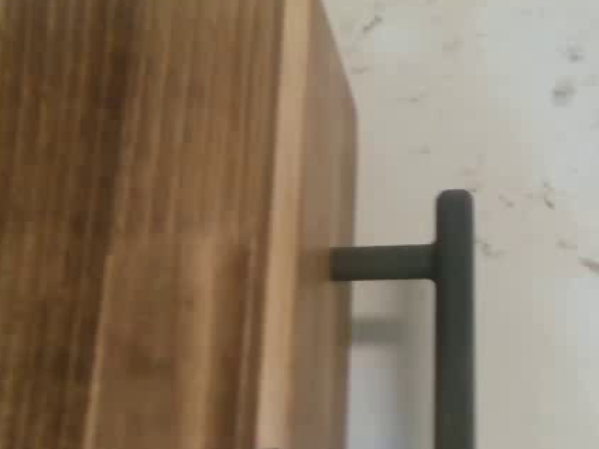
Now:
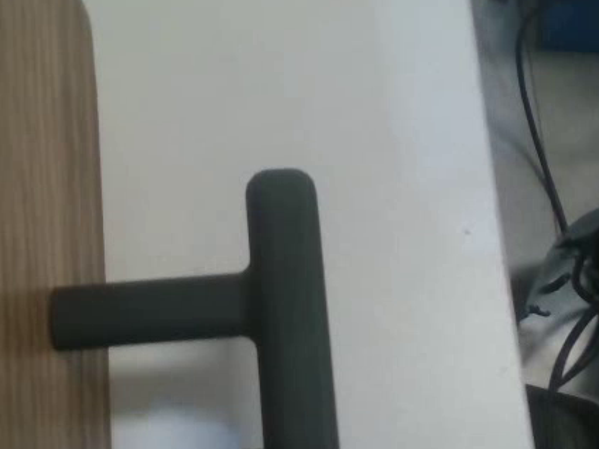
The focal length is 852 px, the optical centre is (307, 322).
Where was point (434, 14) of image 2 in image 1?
out of view
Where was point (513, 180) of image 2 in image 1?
out of view
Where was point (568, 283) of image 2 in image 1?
out of view
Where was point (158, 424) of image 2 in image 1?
out of view
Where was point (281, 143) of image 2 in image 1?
out of view
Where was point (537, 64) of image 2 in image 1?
out of view
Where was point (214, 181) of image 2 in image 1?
out of view
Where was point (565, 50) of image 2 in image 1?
out of view
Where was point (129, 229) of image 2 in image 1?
out of view
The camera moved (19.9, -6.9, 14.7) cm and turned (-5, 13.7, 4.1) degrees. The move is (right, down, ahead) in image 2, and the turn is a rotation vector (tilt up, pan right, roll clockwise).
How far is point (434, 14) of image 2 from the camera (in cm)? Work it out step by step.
Same point in image 1: out of view, so can't triangulate
Depth ≈ 25.8 cm
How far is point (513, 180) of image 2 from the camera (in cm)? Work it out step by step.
Same point in image 1: out of view, so can't triangulate
Depth ≈ 82.1 cm
